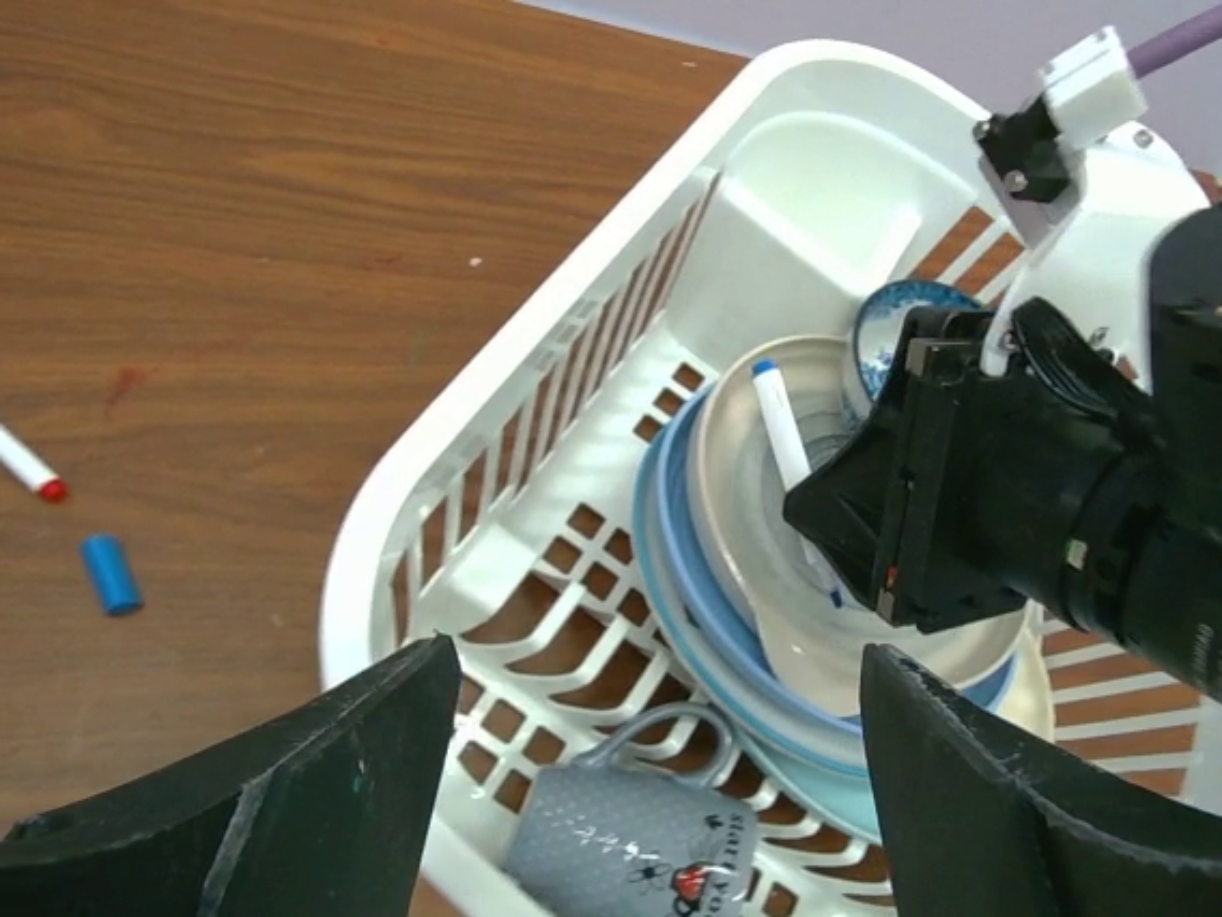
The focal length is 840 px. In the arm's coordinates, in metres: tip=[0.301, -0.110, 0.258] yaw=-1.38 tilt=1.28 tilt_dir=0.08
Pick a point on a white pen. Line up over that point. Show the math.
White pen: pixel (26, 461)
Going straight down, the gripper lands at: (477, 798)
Error right in the picture ≈ -0.190 m
Error up in the picture ≈ 0.120 m
Picture right, in the arm's axes = (cos(yaw), sin(yaw)) = (cos(-1.38), sin(-1.38)) = (0.190, -0.982)
Picture up, in the arm's axes = (-sin(yaw), cos(yaw)) = (0.982, 0.190)
Move = error right × picture right + error up × picture up = -0.190 × (0.190, -0.982) + 0.120 × (0.982, 0.190) = (0.082, 0.209) m
Target = tip + move = (0.301, -0.110) + (0.082, 0.209) = (0.383, 0.099) m
Length of the move = √(0.082² + 0.209²) = 0.225 m
Lined up before moving (within 0.02 m)? 0.225 ≥ 0.02, so no
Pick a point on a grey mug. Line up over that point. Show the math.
Grey mug: pixel (627, 864)
Going straight down, the gripper lands at: (477, 798)
Error right in the picture ≈ 0.049 m
Error up in the picture ≈ -0.026 m
Picture right, in the arm's axes = (cos(yaw), sin(yaw)) = (cos(-1.38), sin(-1.38)) = (0.190, -0.982)
Picture up, in the arm's axes = (-sin(yaw), cos(yaw)) = (0.982, 0.190)
Move = error right × picture right + error up × picture up = 0.049 × (0.190, -0.982) + (-0.026) × (0.982, 0.190) = (-0.016, -0.053) m
Target = tip + move = (0.301, -0.110) + (-0.016, -0.053) = (0.285, -0.163) m
Length of the move = √((-0.016)² + (-0.053)²) = 0.055 m
Lined up before moving (within 0.02 m)? 0.055 ≥ 0.02, so no
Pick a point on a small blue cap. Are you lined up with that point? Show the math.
Small blue cap: pixel (108, 573)
Going straight down, the gripper lands at: (477, 798)
Error right in the picture ≈ -0.152 m
Error up in the picture ≈ 0.078 m
Picture right, in the arm's axes = (cos(yaw), sin(yaw)) = (cos(-1.38), sin(-1.38)) = (0.190, -0.982)
Picture up, in the arm's axes = (-sin(yaw), cos(yaw)) = (0.982, 0.190)
Move = error right × picture right + error up × picture up = -0.152 × (0.190, -0.982) + 0.078 × (0.982, 0.190) = (0.048, 0.164) m
Target = tip + move = (0.301, -0.110) + (0.048, 0.164) = (0.349, 0.054) m
Length of the move = √(0.048² + 0.164²) = 0.171 m
Lined up (within 0.02 m)? 0.171 ≥ 0.02, so no
